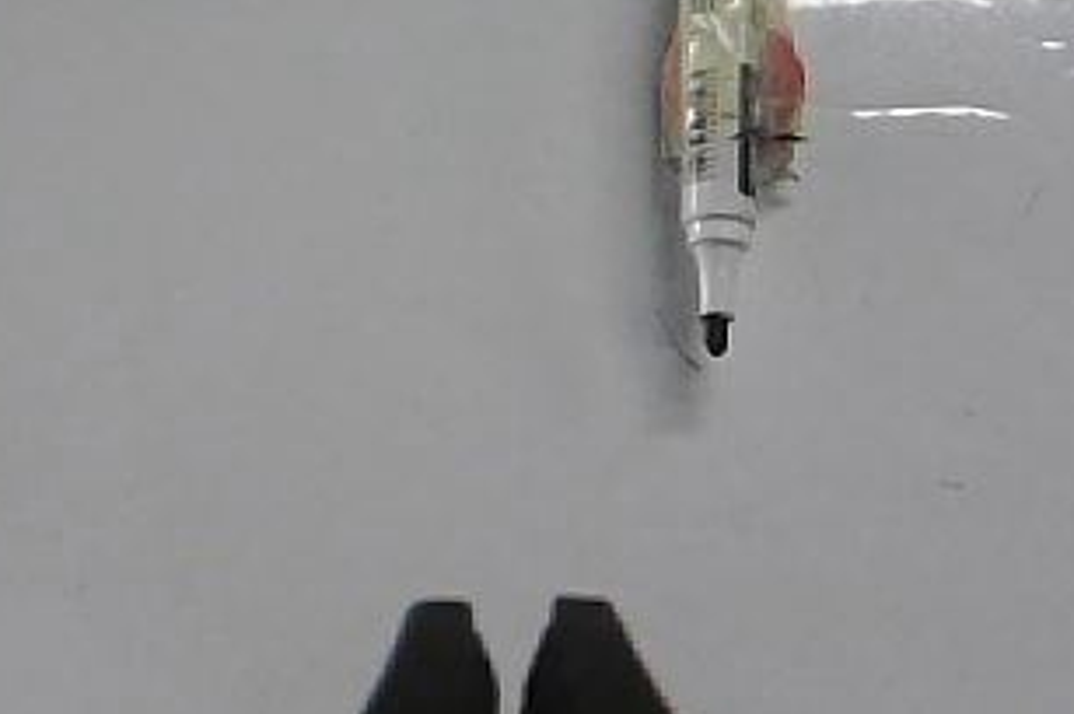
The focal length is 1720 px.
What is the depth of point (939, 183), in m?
0.357
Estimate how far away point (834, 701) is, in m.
0.318
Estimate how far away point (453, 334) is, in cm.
34.8
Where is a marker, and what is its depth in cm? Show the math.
Position in the image: (722, 43)
Endpoints: (666, 43), (795, 43)
Span in the image = 795 - 666 = 129 px
Real span ≈ 2.8 cm
Depth = focal length × real span / span in the image = 1720 × 2.8 / 129 = 37.3 cm
